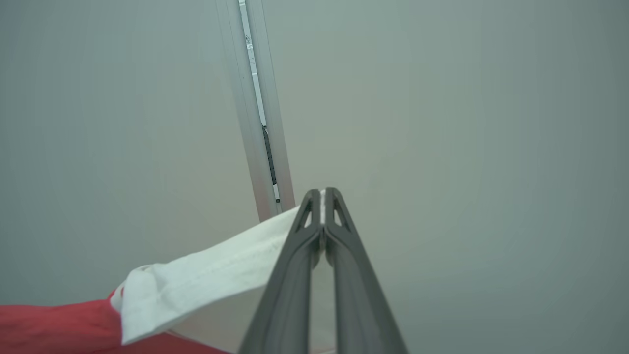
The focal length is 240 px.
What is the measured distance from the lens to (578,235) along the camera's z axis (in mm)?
435

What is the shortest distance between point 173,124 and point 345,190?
1.189 feet

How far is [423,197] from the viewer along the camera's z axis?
455 mm

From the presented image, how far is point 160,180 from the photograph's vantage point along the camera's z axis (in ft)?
1.62

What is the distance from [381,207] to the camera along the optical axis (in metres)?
0.47

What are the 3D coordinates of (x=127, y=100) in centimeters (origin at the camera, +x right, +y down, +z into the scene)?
(-37.2, -15.3, 47.4)

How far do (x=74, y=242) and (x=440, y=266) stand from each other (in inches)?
31.60

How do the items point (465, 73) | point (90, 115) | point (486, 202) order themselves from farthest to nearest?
point (90, 115) > point (486, 202) > point (465, 73)

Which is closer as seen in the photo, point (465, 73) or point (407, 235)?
point (465, 73)

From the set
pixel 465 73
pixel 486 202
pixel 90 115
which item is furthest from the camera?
pixel 90 115

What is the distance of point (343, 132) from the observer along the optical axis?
452 mm

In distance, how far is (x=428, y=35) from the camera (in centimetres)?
40.3

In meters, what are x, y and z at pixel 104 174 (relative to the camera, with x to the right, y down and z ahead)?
(-0.444, -0.005, 0.503)

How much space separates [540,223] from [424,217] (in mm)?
214

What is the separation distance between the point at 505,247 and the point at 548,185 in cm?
13.7

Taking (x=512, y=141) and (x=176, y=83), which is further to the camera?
(x=176, y=83)

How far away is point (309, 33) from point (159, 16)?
0.29 m

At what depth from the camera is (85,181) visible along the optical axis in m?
0.51

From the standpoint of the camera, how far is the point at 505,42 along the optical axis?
389 millimetres

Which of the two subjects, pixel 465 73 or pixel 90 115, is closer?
pixel 465 73

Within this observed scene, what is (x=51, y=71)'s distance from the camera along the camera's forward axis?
1.567 feet

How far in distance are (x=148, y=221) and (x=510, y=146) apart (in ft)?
2.37

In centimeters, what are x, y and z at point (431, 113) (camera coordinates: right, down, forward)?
(20.9, -11.2, 42.8)
